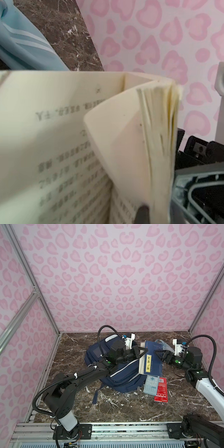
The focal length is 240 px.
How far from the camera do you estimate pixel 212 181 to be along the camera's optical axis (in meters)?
0.148

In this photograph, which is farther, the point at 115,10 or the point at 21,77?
the point at 115,10

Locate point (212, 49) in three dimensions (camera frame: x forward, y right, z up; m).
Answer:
(0.543, 0.251, 0.146)

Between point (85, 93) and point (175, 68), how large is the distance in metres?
0.528

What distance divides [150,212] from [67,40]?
0.502m

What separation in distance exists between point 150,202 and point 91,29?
0.655 metres

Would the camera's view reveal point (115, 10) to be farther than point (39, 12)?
Yes

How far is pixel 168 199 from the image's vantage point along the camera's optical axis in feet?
0.291

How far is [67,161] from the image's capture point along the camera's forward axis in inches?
4.25

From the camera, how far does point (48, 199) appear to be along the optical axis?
0.102 meters

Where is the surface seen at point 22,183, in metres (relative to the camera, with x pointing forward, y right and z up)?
(0.095, -0.030, -0.023)

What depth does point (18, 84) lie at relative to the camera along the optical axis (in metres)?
0.096

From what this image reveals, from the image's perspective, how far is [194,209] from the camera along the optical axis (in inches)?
5.91

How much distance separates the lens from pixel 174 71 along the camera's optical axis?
1.987ft

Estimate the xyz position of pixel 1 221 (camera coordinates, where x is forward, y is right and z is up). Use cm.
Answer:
(9.0, -3.4, -3.3)

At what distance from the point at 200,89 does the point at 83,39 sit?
12.50 inches

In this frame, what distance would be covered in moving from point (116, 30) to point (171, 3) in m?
0.172

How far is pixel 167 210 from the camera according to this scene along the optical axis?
0.087 meters

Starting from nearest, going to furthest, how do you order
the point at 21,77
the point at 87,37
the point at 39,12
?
the point at 21,77 < the point at 39,12 < the point at 87,37

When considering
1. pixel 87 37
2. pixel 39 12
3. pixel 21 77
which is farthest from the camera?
pixel 87 37

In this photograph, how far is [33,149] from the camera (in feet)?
0.319

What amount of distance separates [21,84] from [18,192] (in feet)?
0.117
